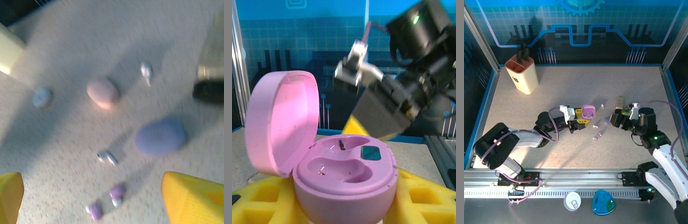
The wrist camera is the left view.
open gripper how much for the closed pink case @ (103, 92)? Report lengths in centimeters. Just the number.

4.1

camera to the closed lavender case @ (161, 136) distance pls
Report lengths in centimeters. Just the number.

21.6

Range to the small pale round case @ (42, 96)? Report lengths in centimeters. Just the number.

39.9

